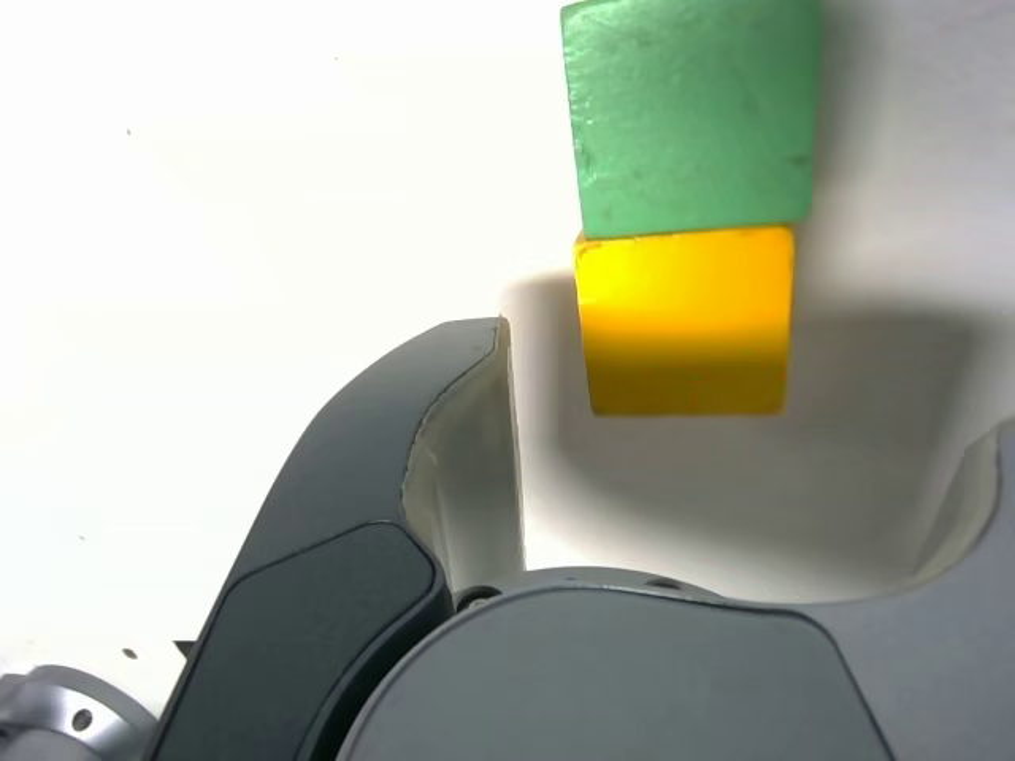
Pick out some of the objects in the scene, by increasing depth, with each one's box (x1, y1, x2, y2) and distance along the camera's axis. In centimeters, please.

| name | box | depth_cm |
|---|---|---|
| green block | [561, 0, 822, 238] | 10.6 |
| yellow block | [574, 227, 795, 415] | 12.0 |

